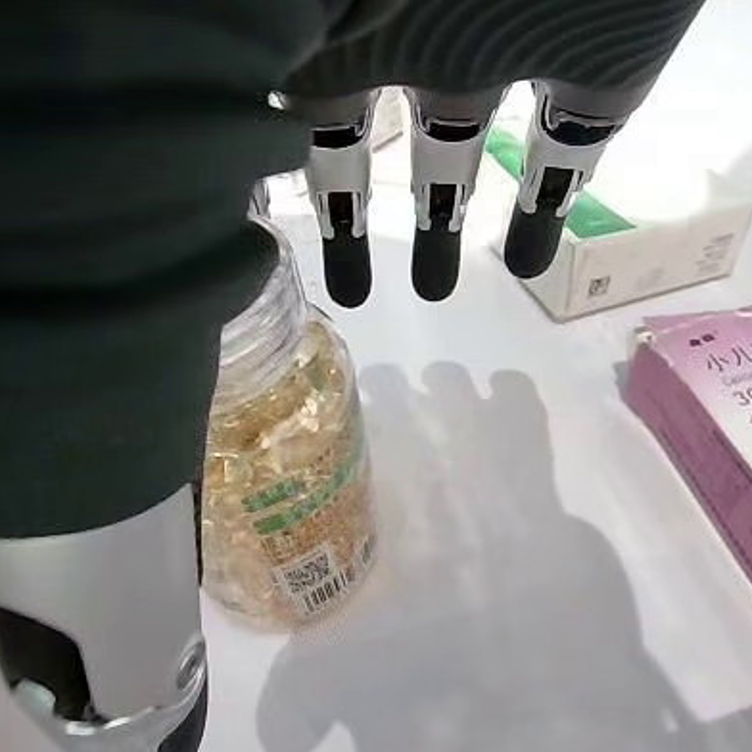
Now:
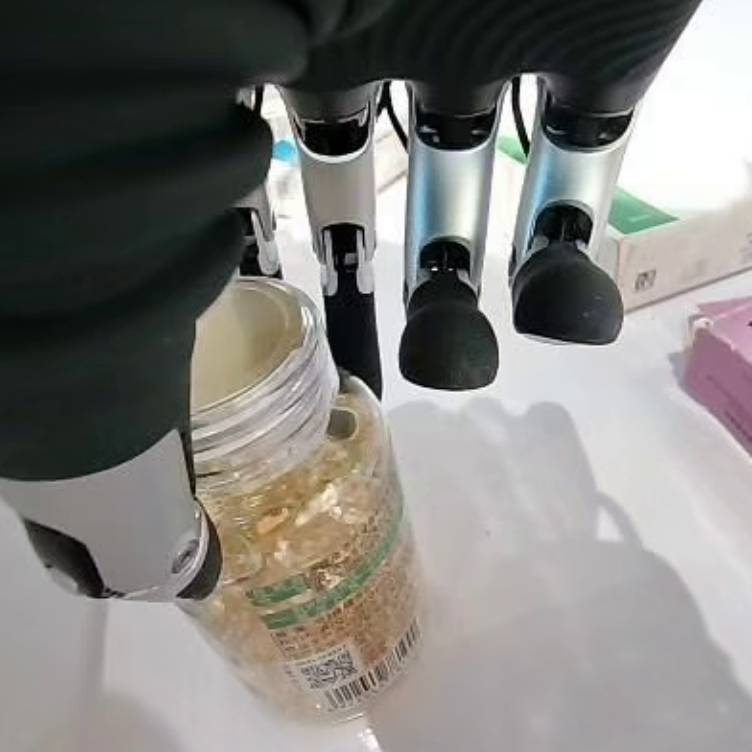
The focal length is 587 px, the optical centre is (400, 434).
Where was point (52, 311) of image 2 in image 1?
on the gripper
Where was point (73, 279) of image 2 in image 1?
on the gripper
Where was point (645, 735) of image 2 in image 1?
[539, 749]
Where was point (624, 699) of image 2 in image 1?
[523, 711]
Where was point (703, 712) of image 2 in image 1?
[598, 729]
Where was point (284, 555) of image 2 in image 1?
moved
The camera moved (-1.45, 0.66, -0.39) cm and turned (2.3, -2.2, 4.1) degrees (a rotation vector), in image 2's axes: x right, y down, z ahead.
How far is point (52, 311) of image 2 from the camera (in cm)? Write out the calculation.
Match in image 1: it moves with the camera, so can't triangulate
Estimated depth: about 3.6 cm
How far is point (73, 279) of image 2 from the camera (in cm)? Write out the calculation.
Match in image 1: it moves with the camera, so can't triangulate
Estimated depth: about 3.6 cm
